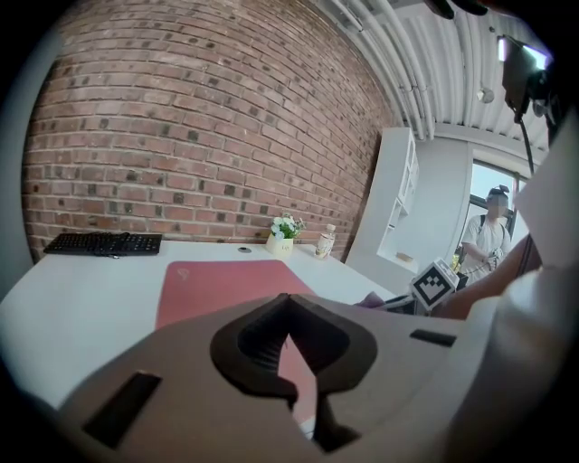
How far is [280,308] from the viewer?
0.309ft

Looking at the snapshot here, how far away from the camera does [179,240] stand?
0.471 metres

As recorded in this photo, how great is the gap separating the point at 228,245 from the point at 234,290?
286 mm

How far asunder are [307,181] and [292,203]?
155 mm

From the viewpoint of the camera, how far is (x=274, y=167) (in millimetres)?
616

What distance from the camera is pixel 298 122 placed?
59.1 centimetres

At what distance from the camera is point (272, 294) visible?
0.349m

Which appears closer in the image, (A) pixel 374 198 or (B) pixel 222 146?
(B) pixel 222 146

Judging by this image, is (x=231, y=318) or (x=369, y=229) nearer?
(x=231, y=318)

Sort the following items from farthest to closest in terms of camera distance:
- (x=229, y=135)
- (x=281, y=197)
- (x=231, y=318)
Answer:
(x=281, y=197)
(x=229, y=135)
(x=231, y=318)

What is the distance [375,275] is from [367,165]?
1006mm

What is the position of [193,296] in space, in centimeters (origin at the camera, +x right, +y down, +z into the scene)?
(-21.7, 15.3, 25.7)

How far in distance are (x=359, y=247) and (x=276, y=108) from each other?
124.0 centimetres

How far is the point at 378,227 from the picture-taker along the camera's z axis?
107.2 centimetres

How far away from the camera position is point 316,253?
0.685 m

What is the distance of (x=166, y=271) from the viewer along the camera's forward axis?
0.288 metres

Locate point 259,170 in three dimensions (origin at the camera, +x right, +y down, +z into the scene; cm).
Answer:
(-13.1, -26.6, 57.9)
